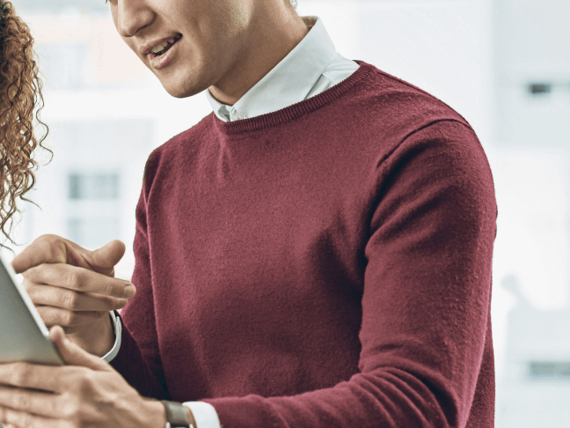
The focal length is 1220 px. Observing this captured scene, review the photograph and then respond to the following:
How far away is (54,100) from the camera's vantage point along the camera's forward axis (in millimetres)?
4654

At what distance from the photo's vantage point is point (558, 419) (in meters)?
4.03

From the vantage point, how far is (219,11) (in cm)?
126

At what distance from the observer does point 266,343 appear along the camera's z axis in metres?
1.21

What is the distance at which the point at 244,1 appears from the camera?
4.23 feet

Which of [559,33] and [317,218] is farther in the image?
[559,33]

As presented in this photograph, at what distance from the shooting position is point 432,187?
110cm

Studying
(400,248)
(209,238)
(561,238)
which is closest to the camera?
(400,248)

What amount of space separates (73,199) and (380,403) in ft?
12.2

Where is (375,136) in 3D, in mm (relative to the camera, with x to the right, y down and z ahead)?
(88, -75, 1180)

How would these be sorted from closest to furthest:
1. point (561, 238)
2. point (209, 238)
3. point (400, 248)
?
point (400, 248), point (209, 238), point (561, 238)

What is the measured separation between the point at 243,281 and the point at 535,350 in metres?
3.07

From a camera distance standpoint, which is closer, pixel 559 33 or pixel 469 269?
pixel 469 269

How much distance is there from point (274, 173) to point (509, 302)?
3.04 m

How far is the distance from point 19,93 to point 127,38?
430 mm

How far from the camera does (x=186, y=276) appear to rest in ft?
4.26

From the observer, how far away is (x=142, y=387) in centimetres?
137

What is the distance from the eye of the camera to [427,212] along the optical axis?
1091 millimetres

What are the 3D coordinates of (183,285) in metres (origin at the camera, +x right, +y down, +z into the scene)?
(-0.10, 0.07, 1.30)

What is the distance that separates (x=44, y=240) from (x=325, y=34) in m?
0.37

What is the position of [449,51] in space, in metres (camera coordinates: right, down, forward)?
(0.57, -0.57, 4.23)

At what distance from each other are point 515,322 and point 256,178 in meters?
3.03

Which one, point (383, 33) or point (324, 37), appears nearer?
point (324, 37)
